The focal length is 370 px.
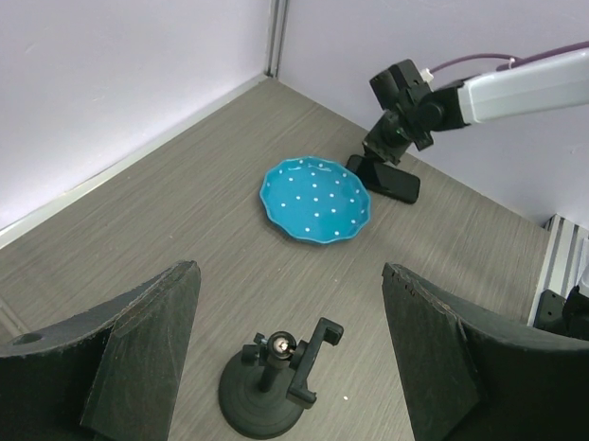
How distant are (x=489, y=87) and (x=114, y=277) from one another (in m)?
0.56

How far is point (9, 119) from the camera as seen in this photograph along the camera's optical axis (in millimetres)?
492

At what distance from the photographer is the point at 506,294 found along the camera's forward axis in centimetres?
62.1

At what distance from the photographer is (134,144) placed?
704 mm

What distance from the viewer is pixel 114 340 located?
0.08 m

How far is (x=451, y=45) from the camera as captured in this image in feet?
2.23

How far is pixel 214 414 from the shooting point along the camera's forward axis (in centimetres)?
44.6

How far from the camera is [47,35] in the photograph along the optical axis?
0.47 m

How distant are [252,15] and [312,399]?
759mm

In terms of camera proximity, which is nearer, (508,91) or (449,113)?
(508,91)

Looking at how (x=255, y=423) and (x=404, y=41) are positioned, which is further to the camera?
(x=404, y=41)

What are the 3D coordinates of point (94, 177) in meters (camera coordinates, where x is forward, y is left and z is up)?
(0.643, 0.347, 0.075)

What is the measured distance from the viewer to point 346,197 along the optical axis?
68.5cm

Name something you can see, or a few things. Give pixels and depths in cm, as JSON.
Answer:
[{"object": "phone stand", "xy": [272, 390], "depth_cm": 45.6}, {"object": "blue plate", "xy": [315, 199], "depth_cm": 67.1}]

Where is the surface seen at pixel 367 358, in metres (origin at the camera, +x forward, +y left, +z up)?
(0.517, -0.103, -0.193)

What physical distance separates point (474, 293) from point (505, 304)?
0.173 feet

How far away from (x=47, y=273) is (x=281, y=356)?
0.39m

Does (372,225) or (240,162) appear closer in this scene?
(372,225)
